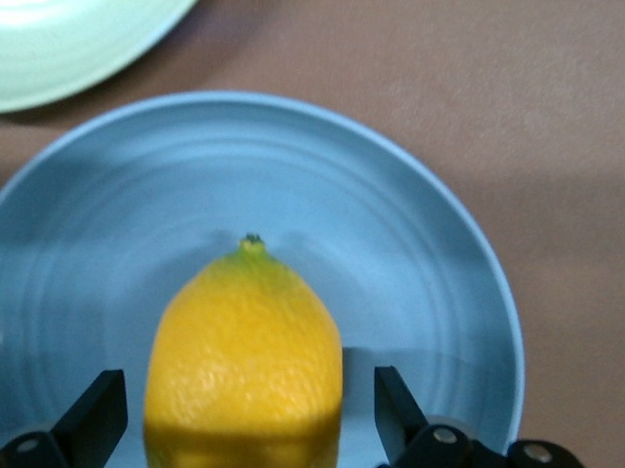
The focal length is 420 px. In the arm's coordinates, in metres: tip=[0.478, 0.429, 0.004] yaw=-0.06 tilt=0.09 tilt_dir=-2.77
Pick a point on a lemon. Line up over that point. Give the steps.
Lemon: at (244, 393)
Going straight down, the gripper lands at: (251, 373)
Error right in the image ≈ 0.006 m
Error up in the image ≈ 0.021 m (measured in the arm's xy plane; from this camera angle, the point appears below the landing spot)
Image right, in the arm's axes = (cos(yaw), sin(yaw)) = (cos(-0.06), sin(-0.06)) = (0.998, -0.060)
Image up, in the arm's axes = (-sin(yaw), cos(yaw)) = (0.060, 0.998)
Move = error right × image right + error up × image up = 0.006 × (0.998, -0.060) + 0.021 × (0.060, 0.998) = (0.007, 0.021) m
Goal = tip + move = (0.478, 0.429) + (0.007, 0.021) = (0.485, 0.450) m
Length of the move = √(0.007² + 0.021²) = 0.022 m
Lined up before moving (within 0.02 m)? 0.022 ≥ 0.02, so no
